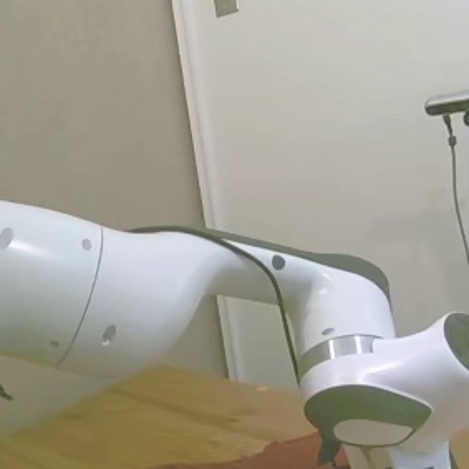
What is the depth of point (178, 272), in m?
0.461
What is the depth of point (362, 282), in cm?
60.4
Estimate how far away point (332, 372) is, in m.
0.548
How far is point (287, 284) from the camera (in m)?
0.590
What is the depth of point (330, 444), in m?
0.797
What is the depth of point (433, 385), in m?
0.545
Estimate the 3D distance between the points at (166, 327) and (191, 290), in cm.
3.6
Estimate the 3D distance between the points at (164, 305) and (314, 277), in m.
0.197
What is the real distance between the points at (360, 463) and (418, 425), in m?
0.181
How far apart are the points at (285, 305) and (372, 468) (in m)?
0.213
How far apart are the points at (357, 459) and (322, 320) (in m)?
0.220
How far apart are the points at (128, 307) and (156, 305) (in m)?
0.020
